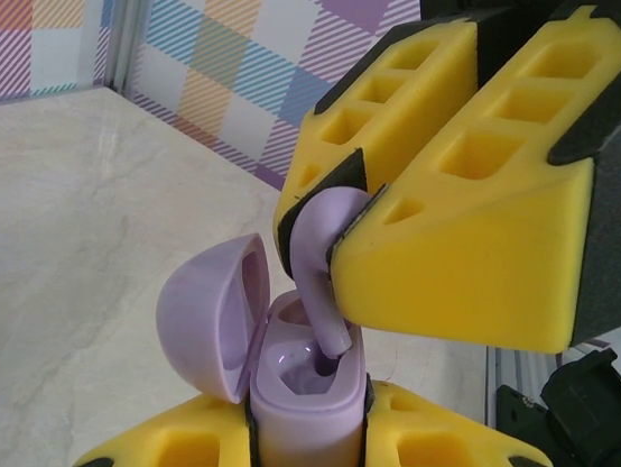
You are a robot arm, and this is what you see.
**Question:** What's the distance to the point at <531, 318> from the camera position (cm)?
**Answer:** 6.8 cm

**Question:** What's the distance to the point at <320, 30> from the camera position (cm)?
**Answer:** 65.3 cm

**Question:** What's the distance to the point at <248, 182> from the camera position (cm)?
**Answer:** 67.1 cm

**Question:** What's the distance to the point at <283, 384> from the camera position (cm)?
**Answer:** 7.1 cm

**Question:** What's the distance to the point at <478, 173> from the camera position (cm)?
**Answer:** 7.3 cm

